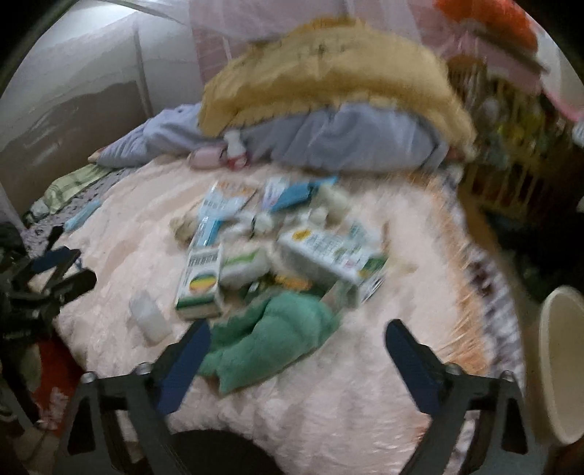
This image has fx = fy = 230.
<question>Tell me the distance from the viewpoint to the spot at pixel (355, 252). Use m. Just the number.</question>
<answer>0.215</answer>
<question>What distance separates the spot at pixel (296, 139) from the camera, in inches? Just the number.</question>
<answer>16.5</answer>
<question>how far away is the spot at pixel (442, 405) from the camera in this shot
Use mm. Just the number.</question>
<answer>48</answer>
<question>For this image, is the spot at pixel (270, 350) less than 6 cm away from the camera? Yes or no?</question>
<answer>no</answer>
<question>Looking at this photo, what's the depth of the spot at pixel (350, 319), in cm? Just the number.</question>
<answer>19.9</answer>
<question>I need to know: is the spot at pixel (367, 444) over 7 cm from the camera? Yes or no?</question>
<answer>yes</answer>
